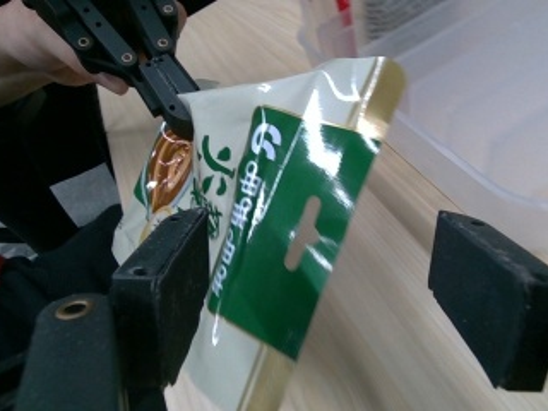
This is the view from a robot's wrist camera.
Input: Nearer to camera: pixel <391, 218>, or pixel <526, 285>?
[1] pixel <391, 218>
[2] pixel <526, 285>
Output: 2
Input: Camera distance of pixel <298, 298>?
[1] 12.3 cm
[2] 7.2 cm
Output: 1
Input: Distance of pixel <194, 91> from camera < 7.8 cm?
[1] No
[2] Yes
Output: 1
Input: What's the camera's distance to pixel <360, 173>?
[1] 25.3 cm
[2] 11.9 cm
[3] 5.6 cm
Output: 2
Input: I'd like the distance from the camera to pixel <158, 343>.
[1] 3.6 cm
[2] 6.6 cm
Output: 2
Input: How far from the camera would you say pixel <466, 358> is?
[1] 7.5 cm
[2] 15.9 cm
Output: 2
